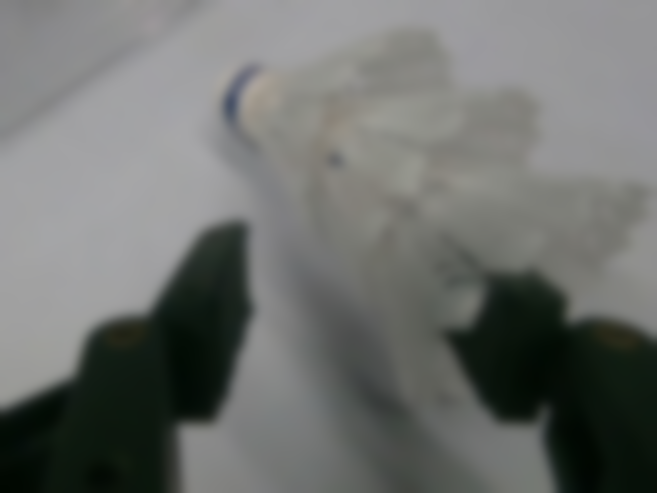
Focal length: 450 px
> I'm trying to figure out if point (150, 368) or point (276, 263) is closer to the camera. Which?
point (150, 368)
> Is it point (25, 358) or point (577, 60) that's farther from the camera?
point (577, 60)
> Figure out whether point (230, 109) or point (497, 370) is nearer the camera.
point (497, 370)
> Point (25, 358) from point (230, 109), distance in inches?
4.0
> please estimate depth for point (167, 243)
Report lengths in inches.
5.8
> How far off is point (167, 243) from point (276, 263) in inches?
1.5
